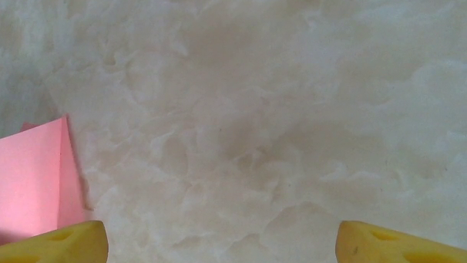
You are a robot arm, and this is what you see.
Q1. how far till the fingertips are even with the narrow salmon-pink paper plane
[cm] Return JSON.
A1. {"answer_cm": 14.7}

Q2. The narrow salmon-pink paper plane on the left side of the tool? Return JSON.
A2. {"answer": true}

